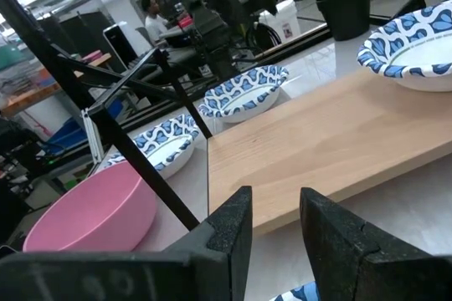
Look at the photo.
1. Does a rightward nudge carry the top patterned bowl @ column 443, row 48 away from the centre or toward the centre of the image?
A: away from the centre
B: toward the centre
A
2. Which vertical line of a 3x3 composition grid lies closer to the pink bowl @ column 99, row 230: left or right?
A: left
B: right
A
